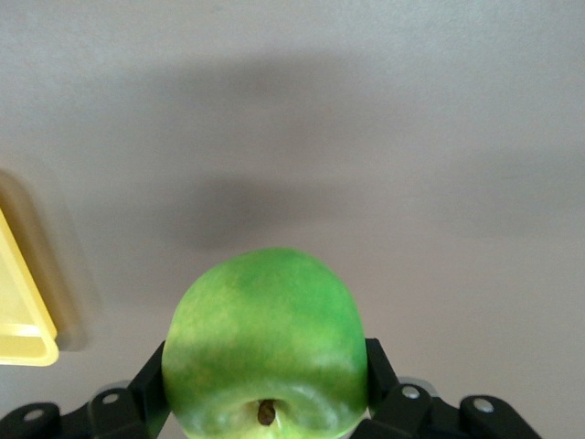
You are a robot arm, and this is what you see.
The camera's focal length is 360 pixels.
Prompt: At which pixel can you see an apple, and how far away, in cm?
Response: (266,343), 11.2 cm

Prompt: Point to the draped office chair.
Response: Not in this picture

Prompt: need distance the spot at pixel (155,291) to the spot at pixel (301,26)
Response: 32.3 cm

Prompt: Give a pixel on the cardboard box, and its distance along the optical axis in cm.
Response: Not found

